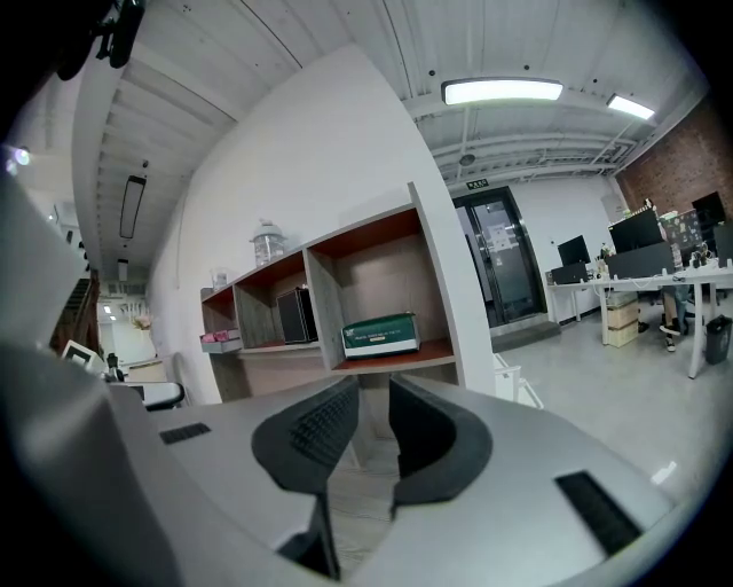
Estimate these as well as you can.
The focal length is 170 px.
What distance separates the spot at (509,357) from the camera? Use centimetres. Around 204 centimetres.
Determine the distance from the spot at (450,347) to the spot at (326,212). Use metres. Around 0.49 metres.
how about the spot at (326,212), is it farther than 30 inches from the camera No.
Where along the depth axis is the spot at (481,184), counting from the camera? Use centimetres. Around 203 centimetres.
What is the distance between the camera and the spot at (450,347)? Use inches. Around 12 inches.
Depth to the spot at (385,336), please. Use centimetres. Around 35 centimetres.
